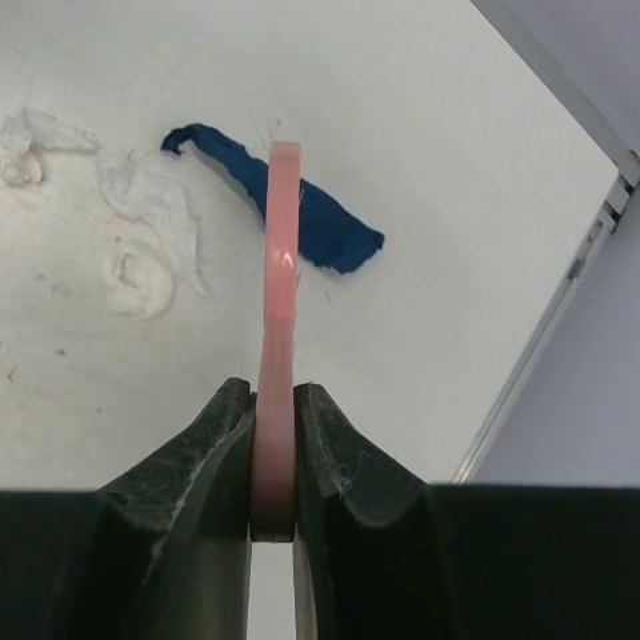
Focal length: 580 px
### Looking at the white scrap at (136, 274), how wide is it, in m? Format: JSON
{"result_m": 0.041}

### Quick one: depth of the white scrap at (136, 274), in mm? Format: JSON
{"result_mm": 350}

